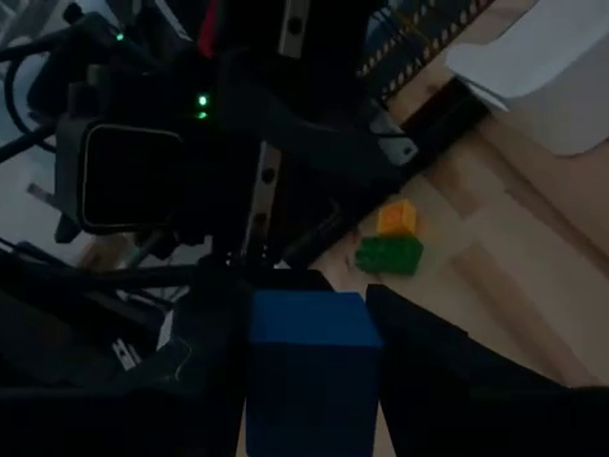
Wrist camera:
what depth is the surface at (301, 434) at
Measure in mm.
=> It's 92 mm away.
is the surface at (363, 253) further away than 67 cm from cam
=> Nope
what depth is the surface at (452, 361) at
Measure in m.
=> That's 0.07 m.
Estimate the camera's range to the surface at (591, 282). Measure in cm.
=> It's about 28 cm away.
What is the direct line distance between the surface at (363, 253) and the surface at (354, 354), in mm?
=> Around 341 mm.
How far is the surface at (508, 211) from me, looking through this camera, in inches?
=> 14 in or so.
